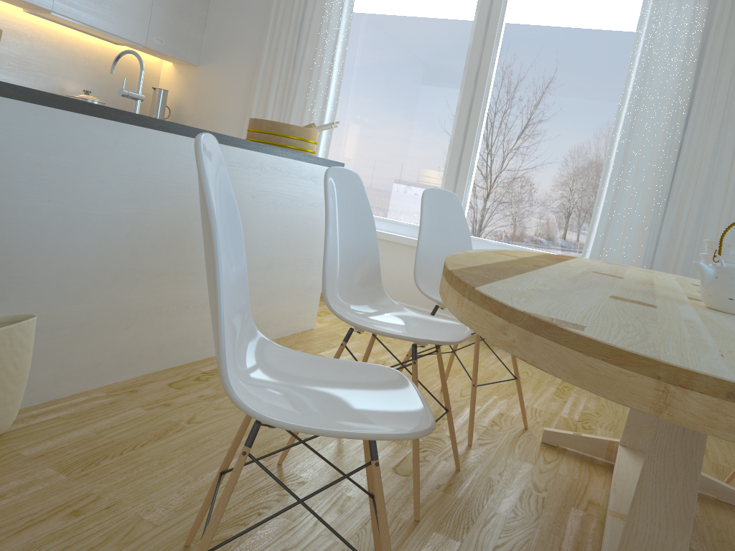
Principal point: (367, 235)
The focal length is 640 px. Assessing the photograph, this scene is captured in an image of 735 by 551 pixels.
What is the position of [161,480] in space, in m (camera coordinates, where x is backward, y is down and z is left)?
(-1.67, 0.64, 0.54)

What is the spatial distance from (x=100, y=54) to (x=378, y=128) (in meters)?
2.18

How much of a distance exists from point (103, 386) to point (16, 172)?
2.76 ft

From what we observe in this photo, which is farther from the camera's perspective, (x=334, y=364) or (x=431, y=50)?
(x=431, y=50)

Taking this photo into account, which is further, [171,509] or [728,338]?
[171,509]

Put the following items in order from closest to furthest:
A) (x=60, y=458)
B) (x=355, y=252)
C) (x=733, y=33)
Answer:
(x=60, y=458) < (x=355, y=252) < (x=733, y=33)

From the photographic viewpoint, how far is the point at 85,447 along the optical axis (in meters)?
1.77

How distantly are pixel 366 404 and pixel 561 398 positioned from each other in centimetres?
221

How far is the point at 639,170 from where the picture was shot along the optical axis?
3.77 m

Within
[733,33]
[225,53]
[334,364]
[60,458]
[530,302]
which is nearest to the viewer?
[530,302]

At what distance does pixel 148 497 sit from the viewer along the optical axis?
5.17ft

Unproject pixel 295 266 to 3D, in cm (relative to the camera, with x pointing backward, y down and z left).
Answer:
(-327, 16, 37)

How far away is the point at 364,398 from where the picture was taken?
1240 millimetres

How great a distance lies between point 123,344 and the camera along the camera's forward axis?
89.3 inches

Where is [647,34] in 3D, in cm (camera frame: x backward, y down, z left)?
(-380, -120, -168)

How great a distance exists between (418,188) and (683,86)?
1779 mm

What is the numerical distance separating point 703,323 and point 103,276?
5.82 feet

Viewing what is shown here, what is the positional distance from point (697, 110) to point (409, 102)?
186 centimetres

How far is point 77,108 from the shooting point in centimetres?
189

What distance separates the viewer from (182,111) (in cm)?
529

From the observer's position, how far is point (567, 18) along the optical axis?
13.6 ft

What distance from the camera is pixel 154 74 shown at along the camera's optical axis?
210 inches

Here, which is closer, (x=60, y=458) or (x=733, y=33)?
(x=60, y=458)
